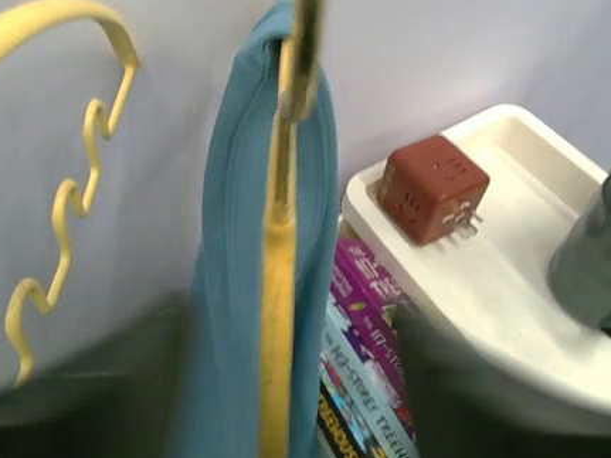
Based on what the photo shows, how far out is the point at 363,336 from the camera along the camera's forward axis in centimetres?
36.1

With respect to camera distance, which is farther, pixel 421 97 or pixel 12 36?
pixel 421 97

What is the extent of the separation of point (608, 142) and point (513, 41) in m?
0.354

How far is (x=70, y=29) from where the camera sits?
0.269 metres

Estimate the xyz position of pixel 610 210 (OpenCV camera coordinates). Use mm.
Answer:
(192, -12, 349)

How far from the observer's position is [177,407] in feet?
0.411

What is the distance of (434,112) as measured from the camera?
0.478 m

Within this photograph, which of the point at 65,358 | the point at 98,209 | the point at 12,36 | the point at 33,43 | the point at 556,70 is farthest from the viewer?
the point at 556,70

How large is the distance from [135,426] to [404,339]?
0.194 ft

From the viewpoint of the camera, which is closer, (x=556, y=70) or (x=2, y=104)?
(x=2, y=104)

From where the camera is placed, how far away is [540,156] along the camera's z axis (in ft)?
1.576

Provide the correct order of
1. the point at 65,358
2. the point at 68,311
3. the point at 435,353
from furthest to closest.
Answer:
the point at 65,358 → the point at 68,311 → the point at 435,353

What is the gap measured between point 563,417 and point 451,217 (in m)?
0.352

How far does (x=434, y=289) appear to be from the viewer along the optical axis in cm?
39.0

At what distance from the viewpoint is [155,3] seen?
284 millimetres

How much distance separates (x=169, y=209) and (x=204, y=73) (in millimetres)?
114

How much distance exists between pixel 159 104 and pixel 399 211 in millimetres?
193

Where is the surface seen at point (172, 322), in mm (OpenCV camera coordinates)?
(-28, 20, 117)

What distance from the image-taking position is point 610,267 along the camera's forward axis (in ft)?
1.162

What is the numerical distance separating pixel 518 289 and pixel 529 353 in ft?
0.171

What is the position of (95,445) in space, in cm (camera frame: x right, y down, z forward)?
(-2.8, 2.9, 7.4)

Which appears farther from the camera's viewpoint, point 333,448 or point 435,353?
point 333,448

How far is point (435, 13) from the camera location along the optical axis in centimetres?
39.1
